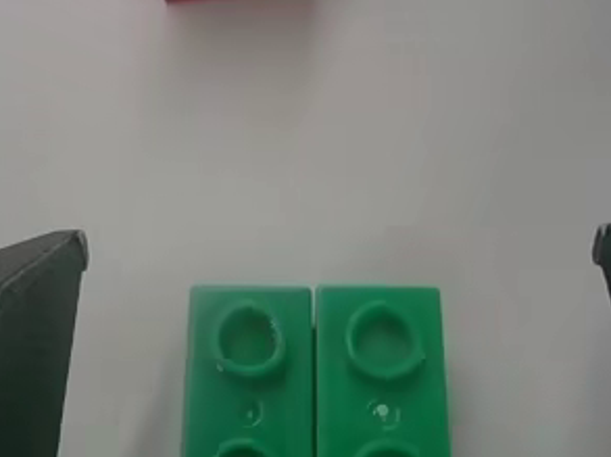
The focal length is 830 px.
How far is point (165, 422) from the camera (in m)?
0.122
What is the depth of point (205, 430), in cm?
10.4
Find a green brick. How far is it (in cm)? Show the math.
Pixel: (384, 443)
Endpoints: (318, 422), (447, 422)
Size in the image = 447 - 318 = 129 px
Actual size: about 1.6 cm
Depth = focal length * actual size / size in the image = 830 * 1.6 / 129 = 10.3 cm
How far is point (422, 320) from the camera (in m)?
0.105
